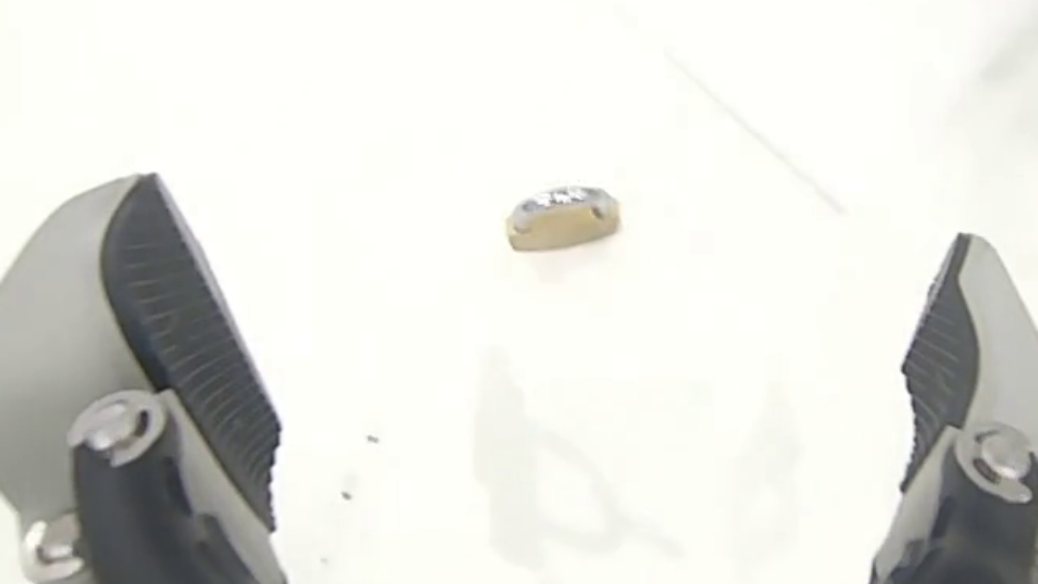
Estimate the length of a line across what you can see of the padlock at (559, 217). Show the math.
Real size ≈ 4.6 cm
Edges: (504, 229), (618, 206)
Size in pixels = √((618 - 504)² + (229 - 206)²) = 116 px
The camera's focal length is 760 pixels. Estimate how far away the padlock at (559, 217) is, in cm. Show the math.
Distance from the camera = focal length · real size / size in pixels = 760 · 4.6 / 116 = 30.1 cm
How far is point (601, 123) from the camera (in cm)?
33.2
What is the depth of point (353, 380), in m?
0.305
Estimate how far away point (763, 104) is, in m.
0.335
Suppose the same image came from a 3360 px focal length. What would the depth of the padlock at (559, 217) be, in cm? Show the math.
Distance from the camera = focal length · real size / size in pixels = 3360 · 4.6 / 116 = 133.2 cm
